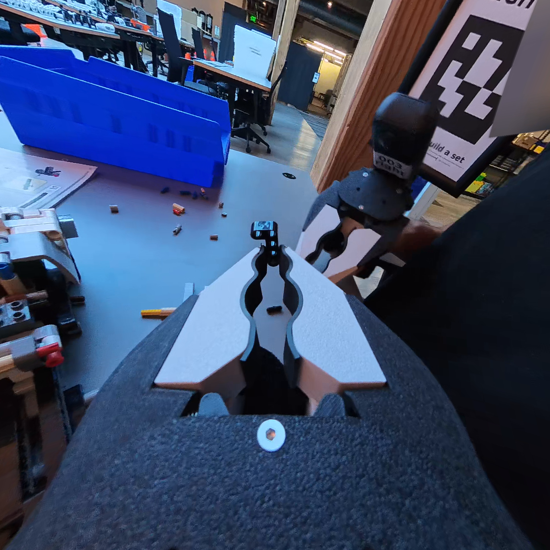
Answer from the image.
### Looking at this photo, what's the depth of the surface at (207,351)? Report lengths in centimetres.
Roughly 7.3 centimetres

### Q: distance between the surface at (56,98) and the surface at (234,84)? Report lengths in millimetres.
Roughly 2717 millimetres

